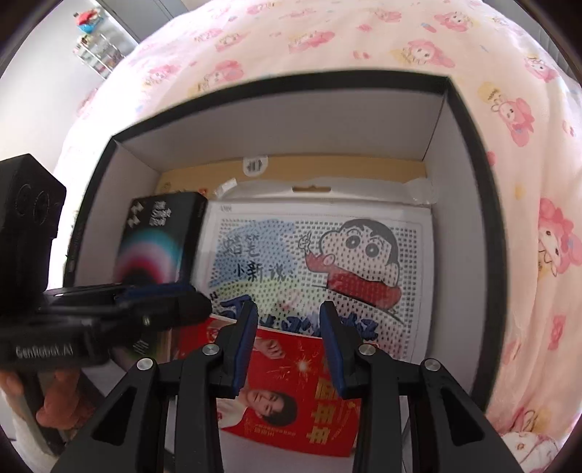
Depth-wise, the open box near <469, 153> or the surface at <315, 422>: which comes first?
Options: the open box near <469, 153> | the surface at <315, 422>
the open box near <469, 153>
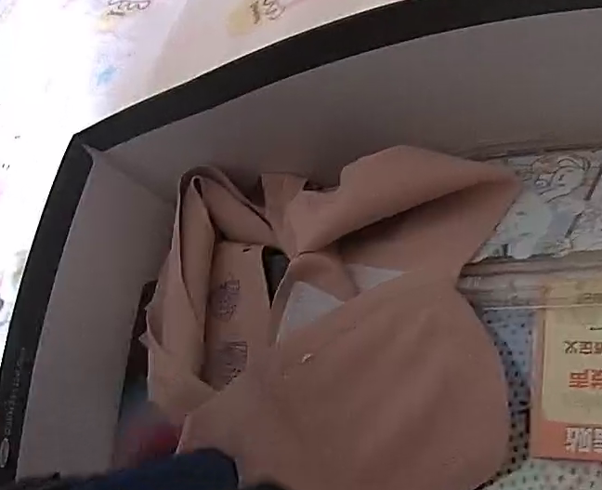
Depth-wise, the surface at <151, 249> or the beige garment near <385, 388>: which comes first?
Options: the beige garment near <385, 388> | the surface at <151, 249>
the beige garment near <385, 388>
